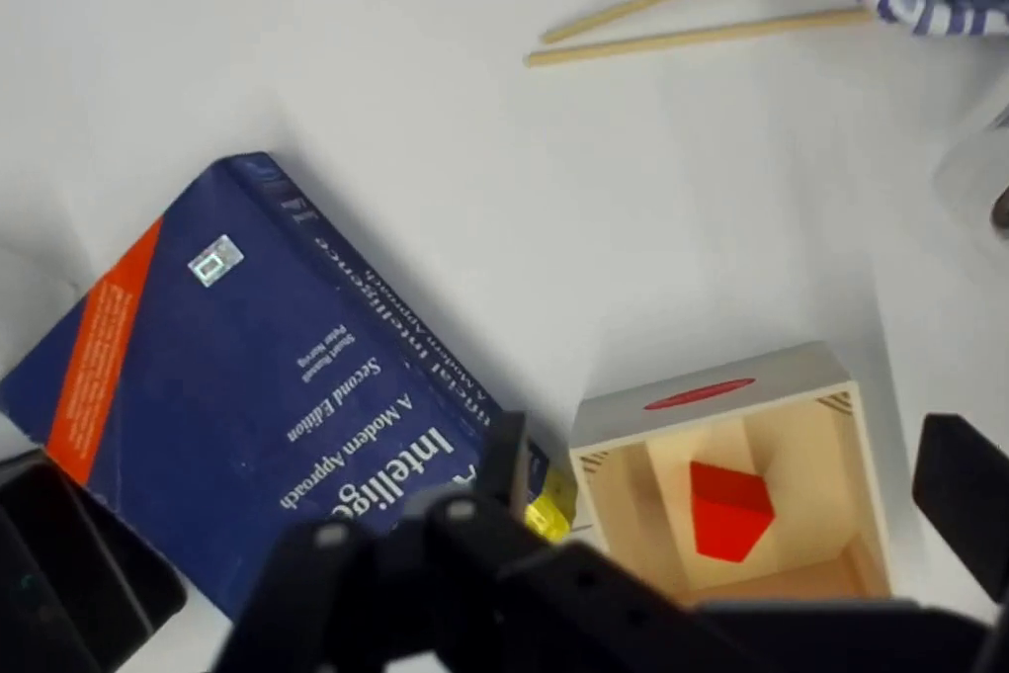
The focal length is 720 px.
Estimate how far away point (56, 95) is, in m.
0.36
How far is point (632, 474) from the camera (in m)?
0.40
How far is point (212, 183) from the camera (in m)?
0.34
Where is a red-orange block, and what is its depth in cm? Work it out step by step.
Pixel: (730, 509)
Endpoints: (731, 469), (734, 562)
Apparent size = sqrt((734 - 731)^2 + (562 - 469)^2) = 93 px
Physical size ≈ 4.8 cm
Depth = focal length * physical size / apparent size = 720 * 4.8 / 93 = 37.2 cm
